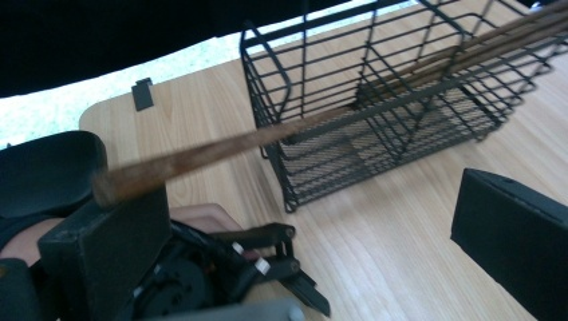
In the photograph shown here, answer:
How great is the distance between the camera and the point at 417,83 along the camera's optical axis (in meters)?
0.235

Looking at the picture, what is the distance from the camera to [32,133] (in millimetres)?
1198

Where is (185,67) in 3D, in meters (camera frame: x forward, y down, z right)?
(1.333, -0.425, -0.449)

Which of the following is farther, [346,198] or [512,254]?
[346,198]

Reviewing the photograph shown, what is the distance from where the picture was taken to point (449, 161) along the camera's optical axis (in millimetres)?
275

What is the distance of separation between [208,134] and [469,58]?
0.245 m

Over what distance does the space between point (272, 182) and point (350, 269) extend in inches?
4.04

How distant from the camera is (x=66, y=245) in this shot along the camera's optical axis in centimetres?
5.3

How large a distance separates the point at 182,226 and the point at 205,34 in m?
1.099

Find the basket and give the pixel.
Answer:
[375, 100]

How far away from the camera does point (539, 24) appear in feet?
0.594

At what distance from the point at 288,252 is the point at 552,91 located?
0.341m

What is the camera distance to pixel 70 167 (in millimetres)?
274

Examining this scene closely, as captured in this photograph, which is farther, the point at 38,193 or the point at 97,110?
the point at 97,110

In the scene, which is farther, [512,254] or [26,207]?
[26,207]

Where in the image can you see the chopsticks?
(268,138)

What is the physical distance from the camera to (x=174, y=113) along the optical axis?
336mm

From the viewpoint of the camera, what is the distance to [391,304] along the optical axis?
0.213 m

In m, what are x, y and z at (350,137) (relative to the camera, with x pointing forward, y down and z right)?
(0.295, -0.023, 0.068)
